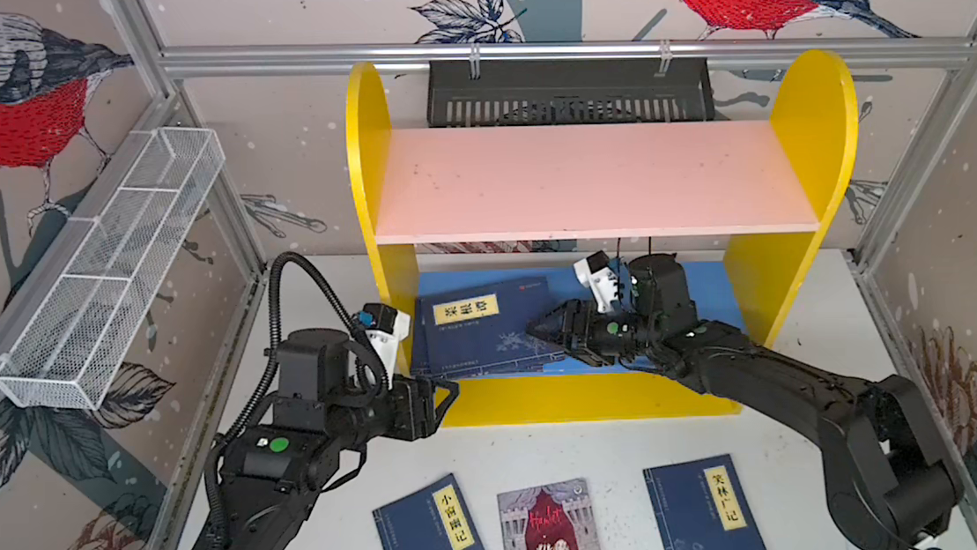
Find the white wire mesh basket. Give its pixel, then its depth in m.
(66, 357), 0.705 m
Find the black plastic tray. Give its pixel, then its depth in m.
(484, 99), 0.955 m
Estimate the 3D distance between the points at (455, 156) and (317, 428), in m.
0.368
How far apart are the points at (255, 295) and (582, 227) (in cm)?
80.3
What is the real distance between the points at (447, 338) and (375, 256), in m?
0.223
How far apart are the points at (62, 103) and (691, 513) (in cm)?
97.0
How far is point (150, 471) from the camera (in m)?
0.947
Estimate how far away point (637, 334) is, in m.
0.793
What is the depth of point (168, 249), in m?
0.820
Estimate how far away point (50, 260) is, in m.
0.729
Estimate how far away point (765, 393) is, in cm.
62.0
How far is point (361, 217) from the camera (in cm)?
66.9
